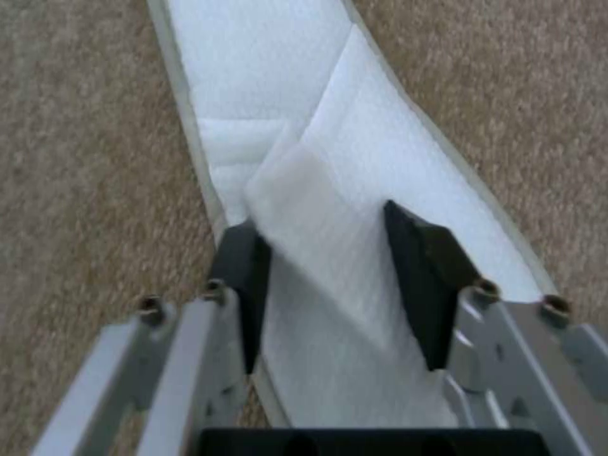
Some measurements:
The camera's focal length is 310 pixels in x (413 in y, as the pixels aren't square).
**Question:** distance camera the surface at (x=40, y=24)
Give it in centimeters.
**Answer:** The surface at (x=40, y=24) sits about 14.2cm away.

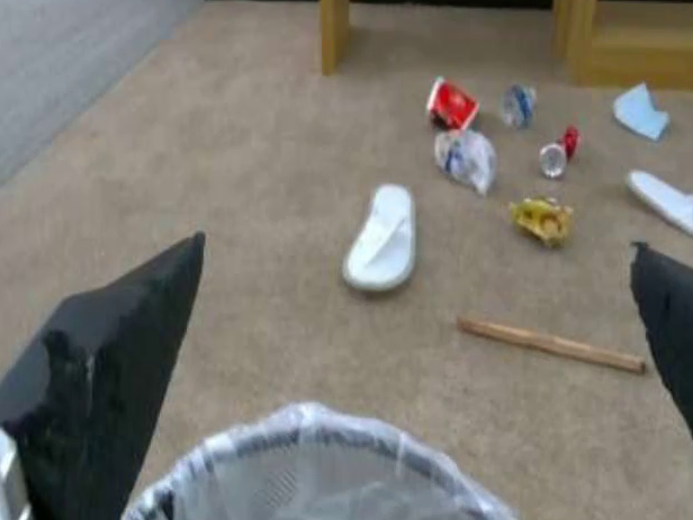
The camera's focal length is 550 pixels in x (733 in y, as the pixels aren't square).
**Question:** distance camera the surface at (x=278, y=7)
Give it in centimeters.
**Answer:** The surface at (x=278, y=7) sits about 198.4cm away.

